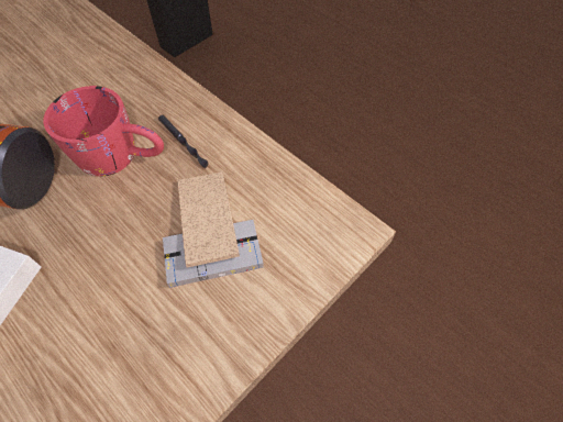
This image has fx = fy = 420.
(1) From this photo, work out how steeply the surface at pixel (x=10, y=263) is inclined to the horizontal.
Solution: ~0°
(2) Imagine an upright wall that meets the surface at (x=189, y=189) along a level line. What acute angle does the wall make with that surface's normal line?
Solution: ~9°
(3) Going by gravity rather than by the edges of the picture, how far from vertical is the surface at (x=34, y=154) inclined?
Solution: ~0°
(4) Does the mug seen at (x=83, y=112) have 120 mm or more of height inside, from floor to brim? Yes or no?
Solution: no
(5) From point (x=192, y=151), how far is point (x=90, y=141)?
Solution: ~112 mm
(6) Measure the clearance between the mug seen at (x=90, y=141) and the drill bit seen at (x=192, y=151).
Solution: ~33 mm
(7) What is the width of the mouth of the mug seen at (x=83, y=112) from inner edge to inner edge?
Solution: ~73 mm
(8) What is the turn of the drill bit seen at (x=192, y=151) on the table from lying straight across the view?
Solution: ~50°
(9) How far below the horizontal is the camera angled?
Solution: ~58°
